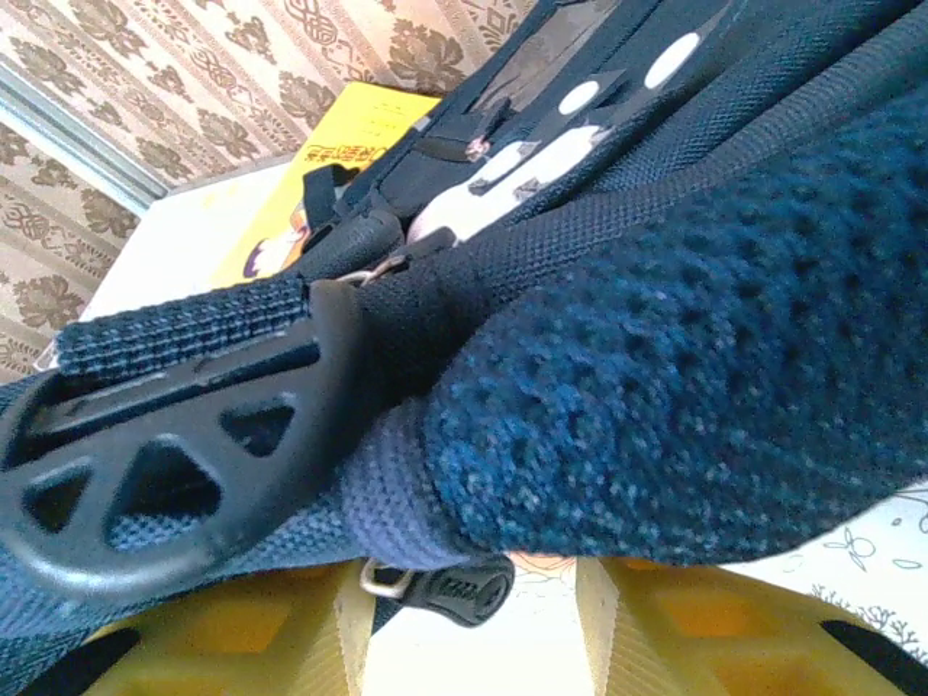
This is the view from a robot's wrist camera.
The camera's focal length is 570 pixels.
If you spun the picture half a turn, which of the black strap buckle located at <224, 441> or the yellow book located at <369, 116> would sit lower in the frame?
The yellow book.
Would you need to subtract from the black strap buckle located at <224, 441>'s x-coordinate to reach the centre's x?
No.
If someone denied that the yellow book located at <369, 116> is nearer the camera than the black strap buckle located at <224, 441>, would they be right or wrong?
Right.
